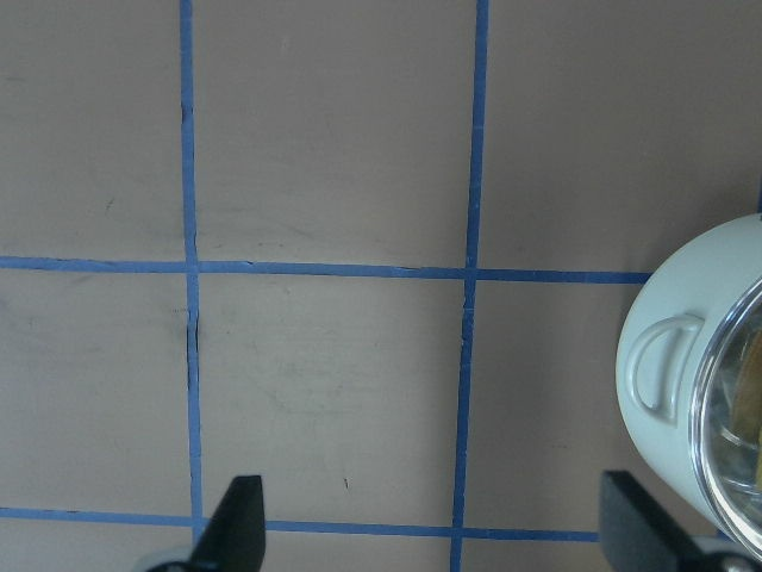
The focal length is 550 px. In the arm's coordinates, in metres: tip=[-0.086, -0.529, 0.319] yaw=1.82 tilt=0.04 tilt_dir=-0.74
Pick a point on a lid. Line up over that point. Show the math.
Lid: at (726, 482)
Spot straight below the gripper: (411, 307)
Offset right in the image ≈ 0.203 m
Offset up in the image ≈ -0.095 m
Image right, in the arm's axes = (cos(yaw), sin(yaw)) = (cos(1.82), sin(1.82)) = (-0.247, 0.969)
Image up, in the arm's axes = (-sin(yaw), cos(yaw)) = (-0.969, -0.247)
Move = offset right · image right + offset up · image up = 0.203 · (-0.247, 0.969) + (-0.095) · (-0.969, -0.247) = (0.042, 0.220) m
Goal = tip + move = (-0.086, -0.529) + (0.042, 0.220) = (-0.044, -0.309) m
Length of the move = √(0.042² + 0.220²) = 0.224 m
Lined up already (within 0.02 m)? 0.224 ≥ 0.02, so no
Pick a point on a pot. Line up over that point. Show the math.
Pot: at (688, 354)
Spot straight below the gripper: (411, 307)
Offset right in the image ≈ 0.171 m
Offset up in the image ≈ -0.009 m
Image right, in the arm's axes = (cos(yaw), sin(yaw)) = (cos(1.82), sin(1.82)) = (-0.247, 0.969)
Image up, in the arm's axes = (-sin(yaw), cos(yaw)) = (-0.969, -0.247)
Move = offset right · image right + offset up · image up = 0.171 · (-0.247, 0.969) + (-0.009) · (-0.969, -0.247) = (-0.034, 0.168) m
Goal = tip + move = (-0.086, -0.529) + (-0.034, 0.168) = (-0.120, -0.361) m
Length of the move = √((-0.034)² + 0.168²) = 0.171 m
Lined up already (within 0.02 m)? 0.171 ≥ 0.02, so no
